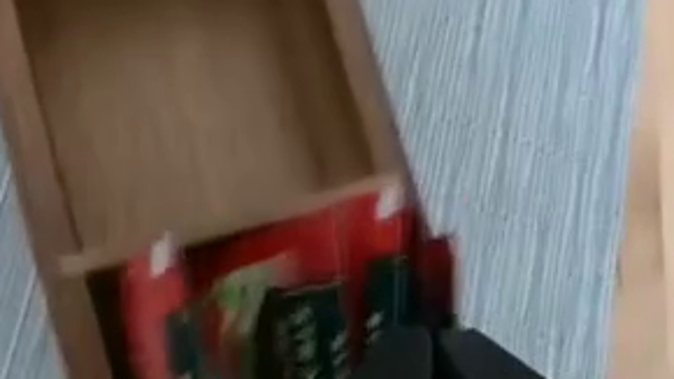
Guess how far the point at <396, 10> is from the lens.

Approximately 224mm.

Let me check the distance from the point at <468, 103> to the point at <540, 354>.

Approximately 76mm.

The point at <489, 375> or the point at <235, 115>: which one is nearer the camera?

The point at <489, 375>.

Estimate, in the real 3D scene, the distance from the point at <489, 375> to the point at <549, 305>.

Approximately 144mm.

